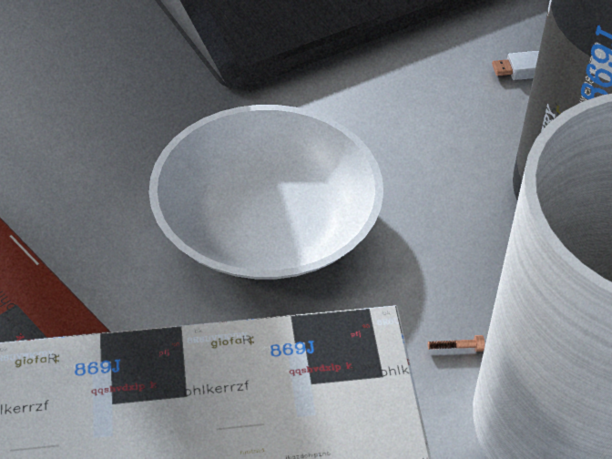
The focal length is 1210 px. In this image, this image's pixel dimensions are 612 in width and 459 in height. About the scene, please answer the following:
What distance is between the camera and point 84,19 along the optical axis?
0.533 metres

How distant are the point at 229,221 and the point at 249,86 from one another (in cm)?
7.8

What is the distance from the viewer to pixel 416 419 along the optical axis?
12.15 inches

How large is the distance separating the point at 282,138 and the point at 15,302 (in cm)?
13.9

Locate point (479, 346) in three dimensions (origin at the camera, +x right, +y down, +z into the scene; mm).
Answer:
(60, 40, 417)

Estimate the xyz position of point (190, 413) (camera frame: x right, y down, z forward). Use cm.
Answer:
(-2.9, 4.7, 30.9)

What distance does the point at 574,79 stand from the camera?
39.7cm

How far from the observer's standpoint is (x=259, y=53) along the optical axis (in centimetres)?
50.2

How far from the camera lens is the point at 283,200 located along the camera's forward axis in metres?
0.460

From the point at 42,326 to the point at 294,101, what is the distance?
173 millimetres

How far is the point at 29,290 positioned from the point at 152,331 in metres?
0.070

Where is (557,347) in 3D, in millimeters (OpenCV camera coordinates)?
(68, 32, 325)

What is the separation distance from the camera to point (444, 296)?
17.18 inches

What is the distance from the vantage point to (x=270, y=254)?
17.42 inches

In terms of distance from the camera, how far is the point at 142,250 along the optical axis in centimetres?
44.8

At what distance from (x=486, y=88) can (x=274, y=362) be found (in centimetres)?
22.7

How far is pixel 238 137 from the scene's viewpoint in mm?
471
